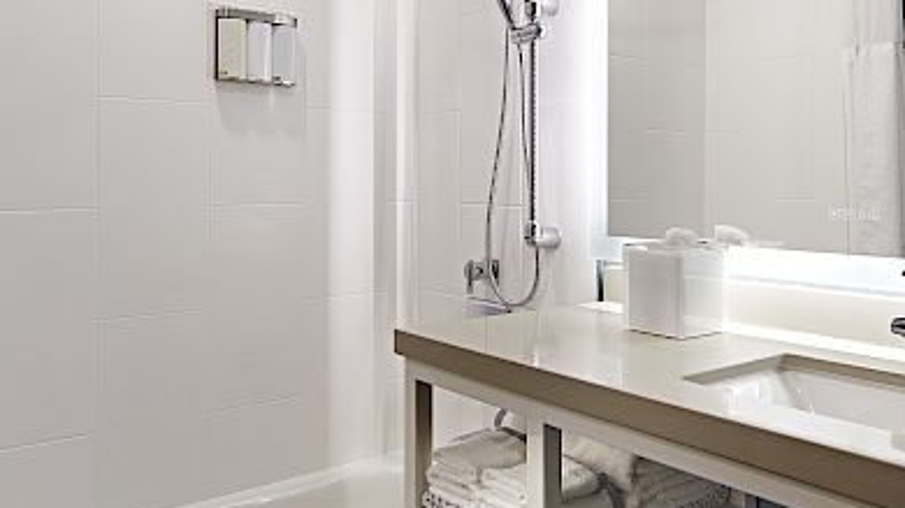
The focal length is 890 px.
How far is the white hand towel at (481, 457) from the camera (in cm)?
156.3
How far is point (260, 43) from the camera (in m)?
2.111
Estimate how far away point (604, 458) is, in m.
1.468
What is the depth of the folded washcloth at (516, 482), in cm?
143.6
